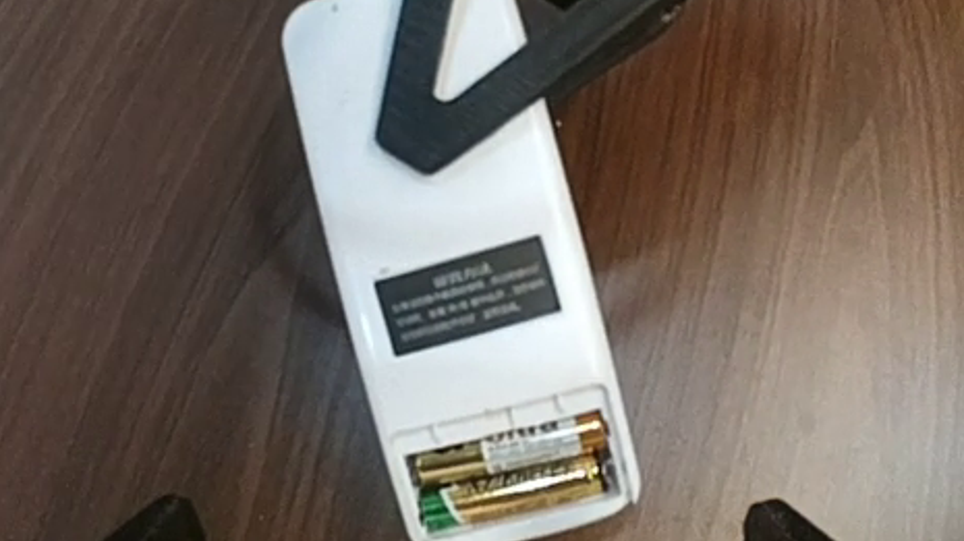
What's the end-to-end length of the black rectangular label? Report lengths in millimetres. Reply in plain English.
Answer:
I make the black rectangular label about 36 millimeters.
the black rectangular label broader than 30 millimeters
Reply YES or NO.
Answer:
NO
